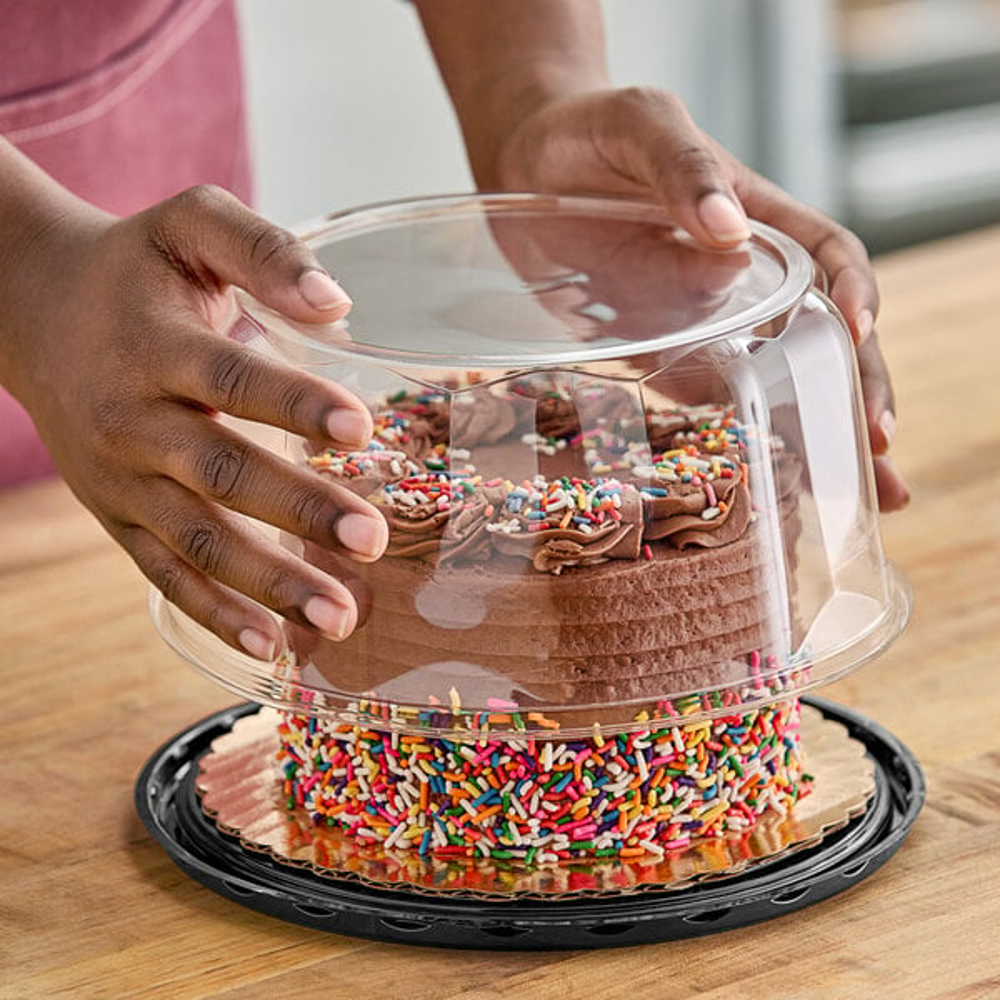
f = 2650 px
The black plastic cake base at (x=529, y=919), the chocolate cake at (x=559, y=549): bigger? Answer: The black plastic cake base.
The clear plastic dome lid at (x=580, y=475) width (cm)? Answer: 20 cm.
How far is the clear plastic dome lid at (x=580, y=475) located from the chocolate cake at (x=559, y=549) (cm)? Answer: 3 cm.
